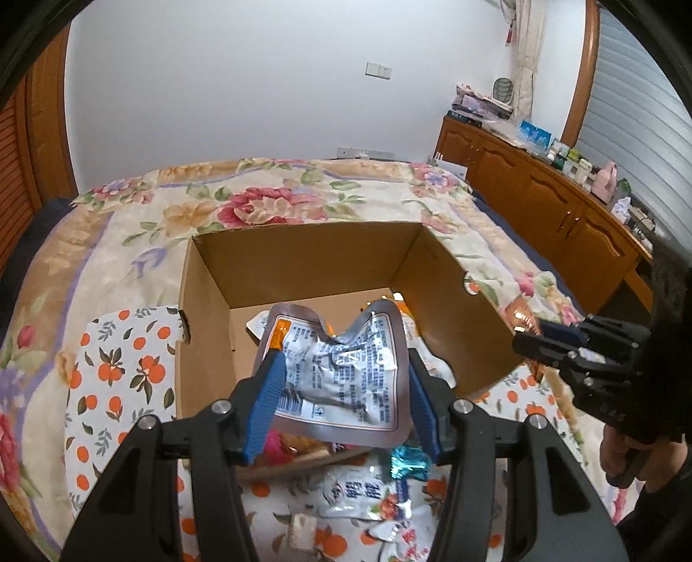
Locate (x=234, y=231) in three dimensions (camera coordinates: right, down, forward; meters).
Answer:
(-0.122, -0.062, 0.274)

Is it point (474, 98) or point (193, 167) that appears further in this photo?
point (474, 98)

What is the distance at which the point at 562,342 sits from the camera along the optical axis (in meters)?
0.151

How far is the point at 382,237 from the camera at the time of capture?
35.7cm

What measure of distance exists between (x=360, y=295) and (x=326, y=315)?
0.231ft

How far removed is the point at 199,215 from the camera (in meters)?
0.551

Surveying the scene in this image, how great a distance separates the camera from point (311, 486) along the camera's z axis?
0.688 feet

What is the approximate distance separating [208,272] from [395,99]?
1728 mm

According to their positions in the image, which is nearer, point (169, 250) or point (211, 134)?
point (169, 250)

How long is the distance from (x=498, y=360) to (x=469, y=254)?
417mm

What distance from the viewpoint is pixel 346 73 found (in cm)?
120.9

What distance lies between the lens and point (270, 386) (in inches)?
3.65

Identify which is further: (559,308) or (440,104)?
(440,104)

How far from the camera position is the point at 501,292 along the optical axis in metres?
0.506

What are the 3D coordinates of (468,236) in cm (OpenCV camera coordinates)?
(34.9, -14.2, 68.0)

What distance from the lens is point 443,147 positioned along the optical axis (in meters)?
1.681

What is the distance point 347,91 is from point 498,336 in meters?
1.635

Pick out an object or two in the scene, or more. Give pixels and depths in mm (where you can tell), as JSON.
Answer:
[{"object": "floral quilt", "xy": [268, 202], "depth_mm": 634}, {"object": "light switch", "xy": [376, 68], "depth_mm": 1223}, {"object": "wooden sideboard", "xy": [540, 202], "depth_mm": 1064}, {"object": "pale curtain", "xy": [526, 60]}, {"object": "cardboard box", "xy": [454, 303], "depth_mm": 315}, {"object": "plain white wall", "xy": [260, 87], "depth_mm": 1122}]
